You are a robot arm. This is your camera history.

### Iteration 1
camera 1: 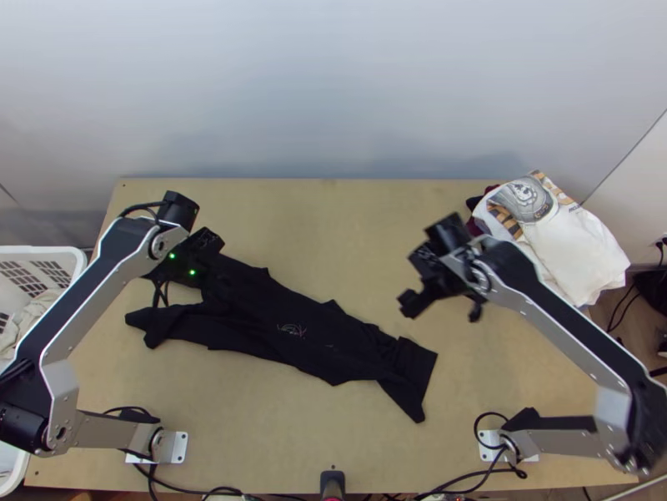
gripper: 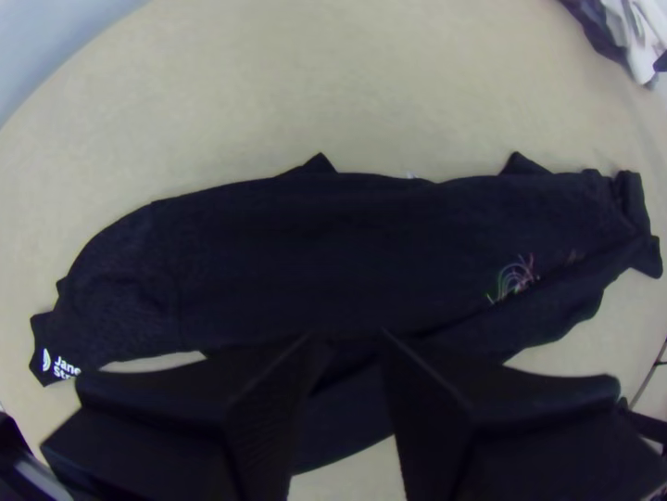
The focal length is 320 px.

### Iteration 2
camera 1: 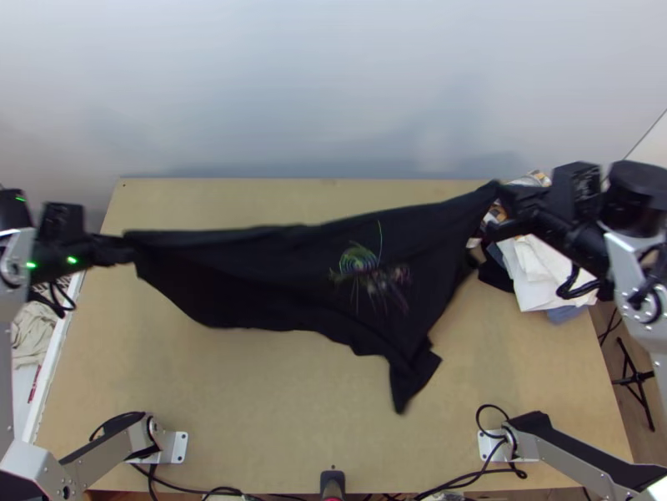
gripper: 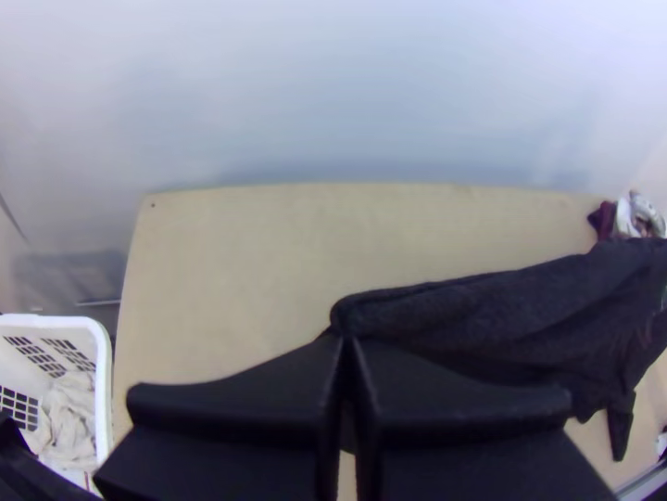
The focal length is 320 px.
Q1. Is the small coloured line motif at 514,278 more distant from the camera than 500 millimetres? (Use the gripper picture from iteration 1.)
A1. No.

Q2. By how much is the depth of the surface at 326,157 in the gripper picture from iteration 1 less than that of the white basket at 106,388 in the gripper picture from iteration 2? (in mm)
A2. 65

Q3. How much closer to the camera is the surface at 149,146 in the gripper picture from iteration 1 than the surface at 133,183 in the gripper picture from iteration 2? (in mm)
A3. 262

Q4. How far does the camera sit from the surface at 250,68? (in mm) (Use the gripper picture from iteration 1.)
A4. 238

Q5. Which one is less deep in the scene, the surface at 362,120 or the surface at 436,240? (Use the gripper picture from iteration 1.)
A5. surface at 436,240

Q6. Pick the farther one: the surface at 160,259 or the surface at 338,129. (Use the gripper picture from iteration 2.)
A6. surface at 338,129

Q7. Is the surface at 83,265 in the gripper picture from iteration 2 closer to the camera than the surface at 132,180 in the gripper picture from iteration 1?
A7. No.

